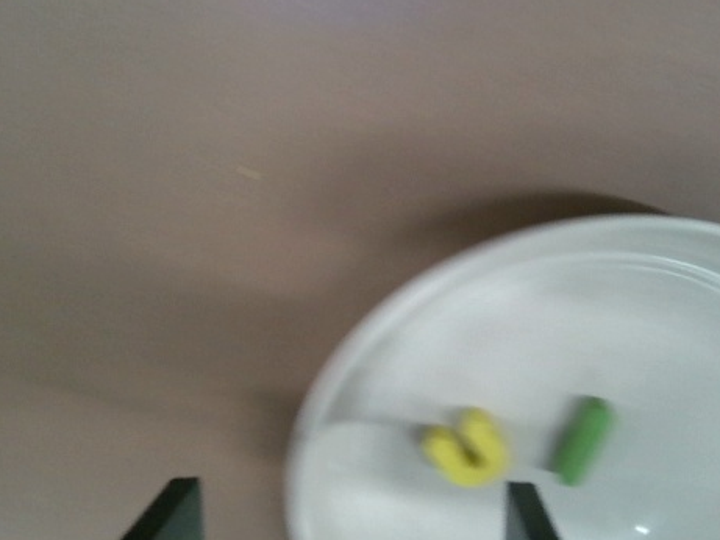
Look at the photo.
> Let me know the depth of the point at [677, 298]. Give it in millimetres. Leave out the unit.
181
> Let me know the depth of the point at [447, 219]. Give it in millimetres. Leave out the unit.
186
> Let me know the depth of the point at [106, 25]. Give it in millimetres. Leave out the unit.
176
> Let me know the depth of the point at [686, 422]. Give it in millimetres. Leave out the unit.
197
> Let me know the depth of the point at [499, 245]. Give it in millimetres. Leave out the unit.
160
> Let me know the depth of the point at [222, 225]. Give it in millimetres. Leave out the unit.
194
> Is the gap between the camera and the point at [178, 130] smaller than 310 mm? (Y/N)
Y
> distance the point at [178, 130] and the point at [686, 422]
Give it in millimetres. Leave out the unit.
190
